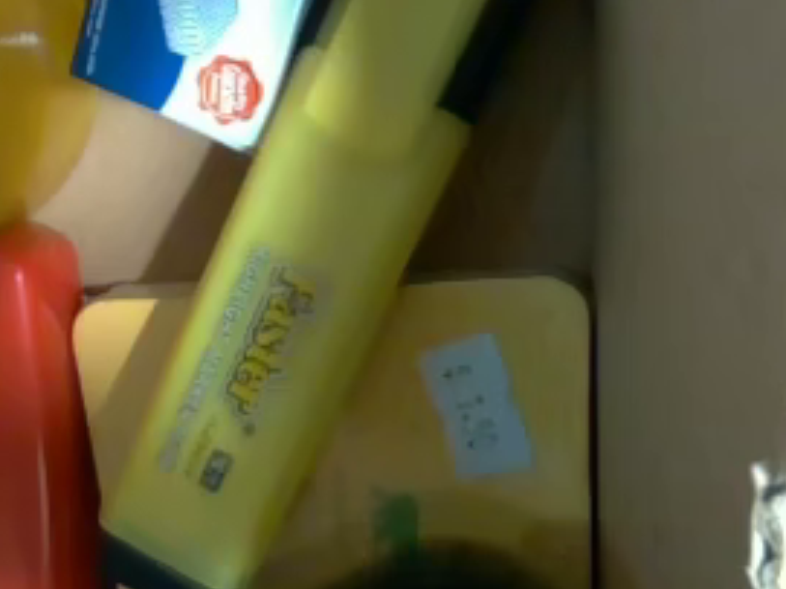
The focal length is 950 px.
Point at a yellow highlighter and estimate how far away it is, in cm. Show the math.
Location: (363, 143)
Edges: (241, 190), (405, 262)
Apparent size = √((405 − 241)² + (262 − 190)²) = 179 px
True size ≈ 2.4 cm
Depth = focal length × true size / apparent size = 950 × 2.4 / 179 = 12.7 cm
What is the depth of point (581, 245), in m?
0.138
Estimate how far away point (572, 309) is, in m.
0.129
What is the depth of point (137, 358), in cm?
14.8
